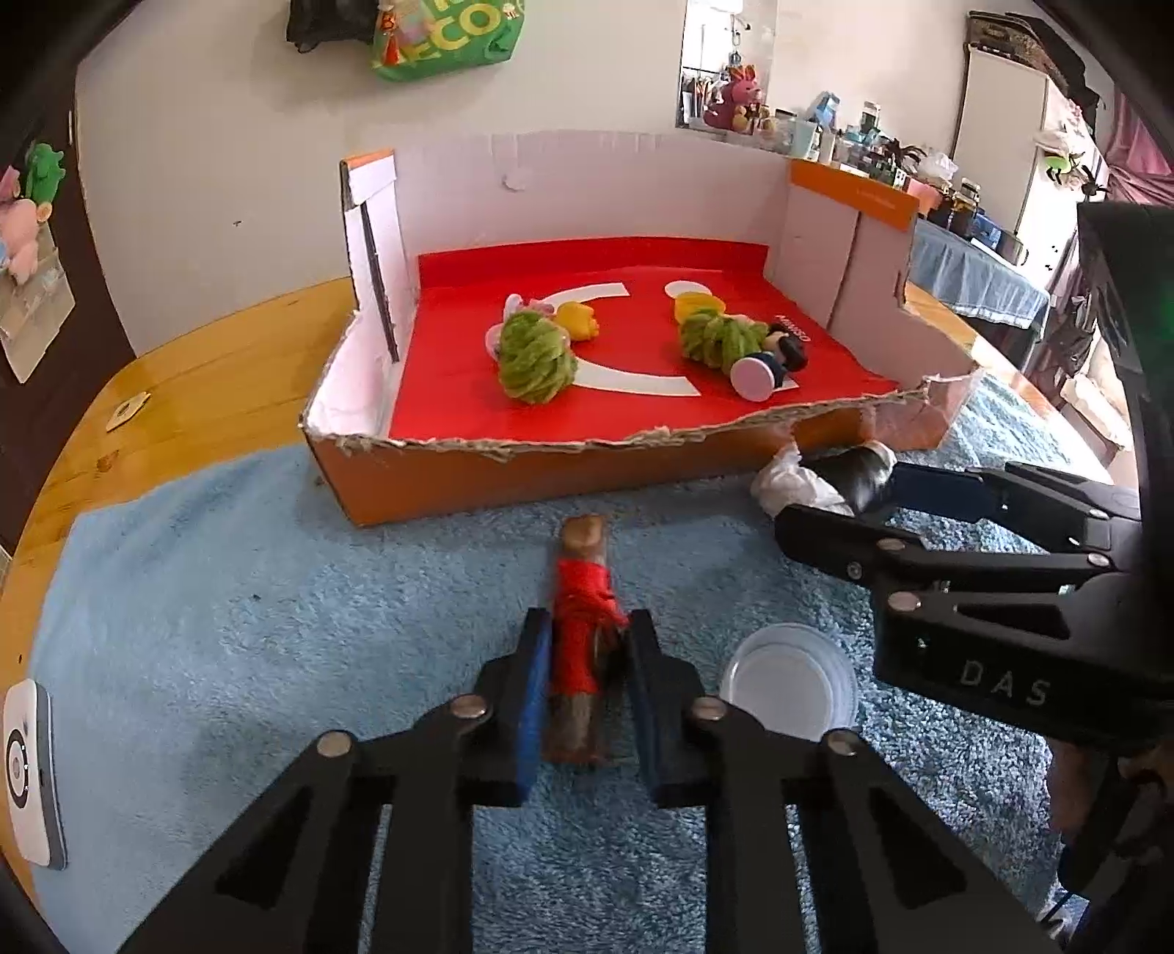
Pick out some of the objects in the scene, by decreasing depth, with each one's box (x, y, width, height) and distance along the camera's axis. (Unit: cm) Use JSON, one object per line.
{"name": "yellow toy", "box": [674, 291, 52, 33], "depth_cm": 24.4}
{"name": "cardboard box", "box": [301, 132, 679, 393], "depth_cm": 22.1}
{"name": "yellow toy", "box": [551, 302, 48, 41], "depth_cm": 21.1}
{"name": "green yarn ball", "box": [679, 310, 90, 65], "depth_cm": 19.2}
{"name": "green yarn ball", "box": [498, 310, 79, 94], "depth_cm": 16.7}
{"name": "clear plastic lid", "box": [720, 623, 138, 117], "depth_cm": 11.7}

